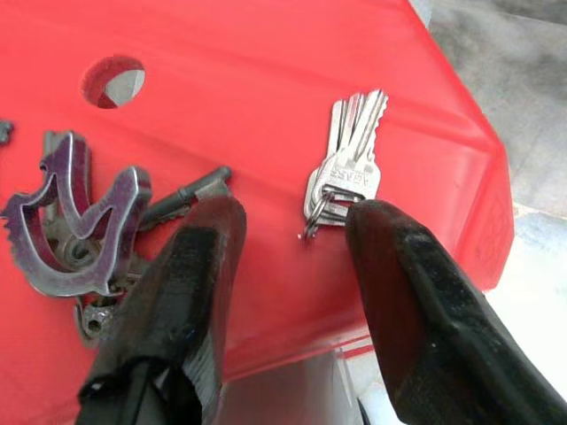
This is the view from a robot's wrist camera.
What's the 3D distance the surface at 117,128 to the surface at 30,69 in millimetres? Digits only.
60
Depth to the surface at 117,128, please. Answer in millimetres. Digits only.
144
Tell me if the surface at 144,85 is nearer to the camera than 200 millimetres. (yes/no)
yes
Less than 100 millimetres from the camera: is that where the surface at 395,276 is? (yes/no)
yes
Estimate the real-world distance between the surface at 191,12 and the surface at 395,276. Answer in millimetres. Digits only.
143
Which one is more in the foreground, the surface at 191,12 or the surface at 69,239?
surface at 69,239
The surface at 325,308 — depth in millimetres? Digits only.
106
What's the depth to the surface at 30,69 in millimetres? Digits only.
162
